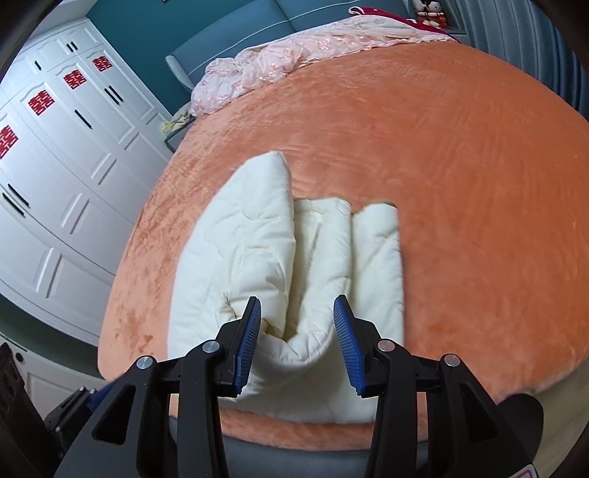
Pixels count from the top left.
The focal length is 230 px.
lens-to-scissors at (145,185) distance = No scissors visible
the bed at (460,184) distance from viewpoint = 275 millimeters
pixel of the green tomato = No green tomato in view
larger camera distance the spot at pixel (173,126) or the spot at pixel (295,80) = The spot at pixel (173,126)
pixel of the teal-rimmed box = No teal-rimmed box in this image
